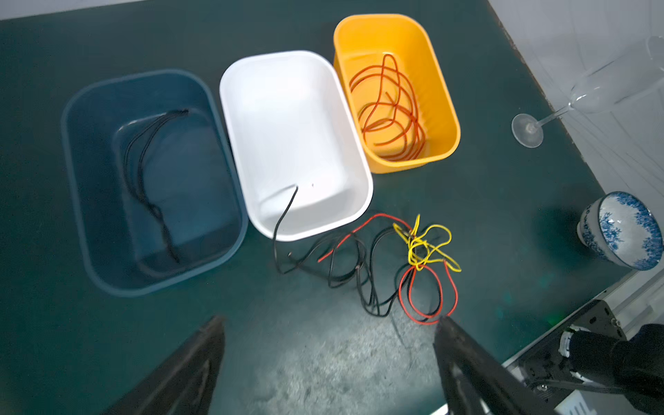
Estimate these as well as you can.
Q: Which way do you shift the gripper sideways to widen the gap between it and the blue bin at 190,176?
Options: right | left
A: right
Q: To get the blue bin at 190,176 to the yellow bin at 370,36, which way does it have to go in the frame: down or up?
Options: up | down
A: up
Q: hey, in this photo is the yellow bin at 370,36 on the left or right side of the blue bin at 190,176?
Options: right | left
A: right
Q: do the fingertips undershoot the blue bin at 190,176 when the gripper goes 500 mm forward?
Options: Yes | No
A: No
